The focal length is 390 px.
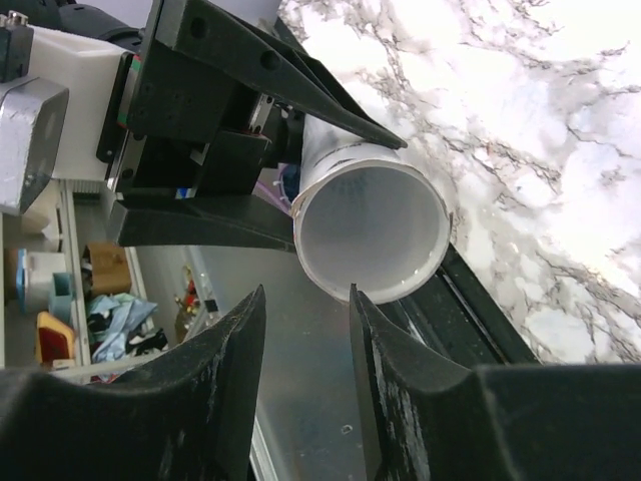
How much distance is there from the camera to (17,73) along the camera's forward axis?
0.426ft

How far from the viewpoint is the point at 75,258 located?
2.114 metres

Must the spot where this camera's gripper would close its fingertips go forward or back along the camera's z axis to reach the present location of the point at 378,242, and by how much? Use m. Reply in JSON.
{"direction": "forward", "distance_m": 0.057}

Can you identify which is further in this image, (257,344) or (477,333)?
(477,333)

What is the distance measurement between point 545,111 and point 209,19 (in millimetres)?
299

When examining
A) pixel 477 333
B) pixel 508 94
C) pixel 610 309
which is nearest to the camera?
pixel 610 309

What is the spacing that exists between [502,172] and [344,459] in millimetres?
436

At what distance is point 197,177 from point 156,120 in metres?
0.048

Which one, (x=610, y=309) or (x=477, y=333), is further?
(x=477, y=333)

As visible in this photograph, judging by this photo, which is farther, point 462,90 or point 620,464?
point 462,90

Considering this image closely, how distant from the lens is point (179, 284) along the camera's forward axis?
251.4 centimetres

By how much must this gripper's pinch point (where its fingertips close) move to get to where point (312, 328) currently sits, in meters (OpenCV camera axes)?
(-0.009, 0.110, 0.447)

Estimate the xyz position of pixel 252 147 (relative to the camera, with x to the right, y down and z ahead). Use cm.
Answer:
(-4.2, -5.6, 23.4)

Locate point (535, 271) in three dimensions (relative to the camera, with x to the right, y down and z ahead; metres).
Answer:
(0.187, 0.025, 0.345)

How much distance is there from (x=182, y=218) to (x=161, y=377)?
135mm

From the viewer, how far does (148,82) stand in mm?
161

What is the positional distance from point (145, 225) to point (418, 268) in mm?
129

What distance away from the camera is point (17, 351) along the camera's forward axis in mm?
1853

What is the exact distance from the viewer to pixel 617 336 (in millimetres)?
298

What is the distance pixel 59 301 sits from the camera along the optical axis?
76.40 inches

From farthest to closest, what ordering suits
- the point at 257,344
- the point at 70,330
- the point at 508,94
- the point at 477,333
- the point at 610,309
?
the point at 70,330 > the point at 477,333 > the point at 508,94 > the point at 610,309 > the point at 257,344

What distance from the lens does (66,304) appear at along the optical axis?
6.393ft

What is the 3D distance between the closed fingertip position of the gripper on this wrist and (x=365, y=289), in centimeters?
4.6

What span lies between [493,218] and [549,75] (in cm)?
13.1

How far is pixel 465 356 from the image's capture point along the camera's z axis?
1.321 feet

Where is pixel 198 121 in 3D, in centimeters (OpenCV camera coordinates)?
(-6.1, -5.9, 19.1)

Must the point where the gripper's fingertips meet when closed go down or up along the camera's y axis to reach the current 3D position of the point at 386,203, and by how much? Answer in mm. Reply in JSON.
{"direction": "up", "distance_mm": 40}
